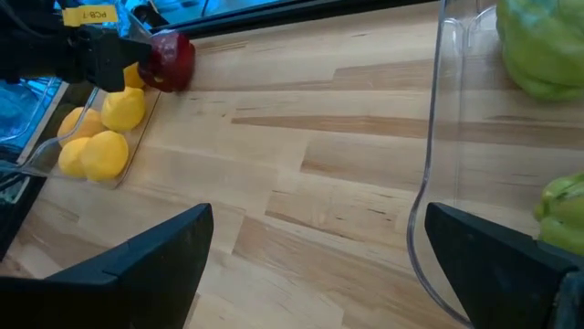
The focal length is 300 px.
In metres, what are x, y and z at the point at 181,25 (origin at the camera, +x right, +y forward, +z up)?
(-0.189, 0.475, 0.225)

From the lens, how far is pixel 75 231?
0.420 m

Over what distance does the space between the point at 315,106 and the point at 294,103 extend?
2.6 centimetres

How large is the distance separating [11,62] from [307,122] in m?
0.266

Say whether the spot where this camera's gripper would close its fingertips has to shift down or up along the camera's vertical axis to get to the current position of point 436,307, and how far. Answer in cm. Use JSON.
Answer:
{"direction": "down", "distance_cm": 7.3}

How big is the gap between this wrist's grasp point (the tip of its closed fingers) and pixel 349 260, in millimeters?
132

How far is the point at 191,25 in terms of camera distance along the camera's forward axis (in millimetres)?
460

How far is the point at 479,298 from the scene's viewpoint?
0.267ft

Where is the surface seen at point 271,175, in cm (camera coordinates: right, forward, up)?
(-2.6, 29.1, -1.0)

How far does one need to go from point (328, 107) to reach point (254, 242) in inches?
5.77

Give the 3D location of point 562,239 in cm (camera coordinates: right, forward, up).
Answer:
(12.7, 14.1, -3.6)

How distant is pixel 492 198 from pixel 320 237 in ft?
0.413

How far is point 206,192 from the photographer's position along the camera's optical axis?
325 mm

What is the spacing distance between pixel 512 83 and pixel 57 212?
612 mm

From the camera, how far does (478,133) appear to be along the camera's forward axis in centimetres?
21.5

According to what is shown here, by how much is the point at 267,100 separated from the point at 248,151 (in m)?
0.062

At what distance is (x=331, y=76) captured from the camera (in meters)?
0.302

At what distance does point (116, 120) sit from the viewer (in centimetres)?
41.4

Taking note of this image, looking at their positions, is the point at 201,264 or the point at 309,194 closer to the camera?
the point at 201,264

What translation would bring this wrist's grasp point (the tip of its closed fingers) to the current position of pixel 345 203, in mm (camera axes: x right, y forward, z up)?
(29, 135, -13)

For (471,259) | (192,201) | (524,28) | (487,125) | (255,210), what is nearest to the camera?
(471,259)

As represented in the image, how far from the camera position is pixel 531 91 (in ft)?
0.641

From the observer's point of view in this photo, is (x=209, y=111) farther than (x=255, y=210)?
Yes

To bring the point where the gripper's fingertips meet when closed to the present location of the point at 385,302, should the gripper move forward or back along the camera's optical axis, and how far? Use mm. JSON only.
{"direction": "forward", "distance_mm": 94}

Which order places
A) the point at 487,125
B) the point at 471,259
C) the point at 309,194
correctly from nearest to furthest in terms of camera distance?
the point at 471,259 → the point at 487,125 → the point at 309,194

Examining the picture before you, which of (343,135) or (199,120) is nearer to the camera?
(343,135)

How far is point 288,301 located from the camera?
23.6 centimetres
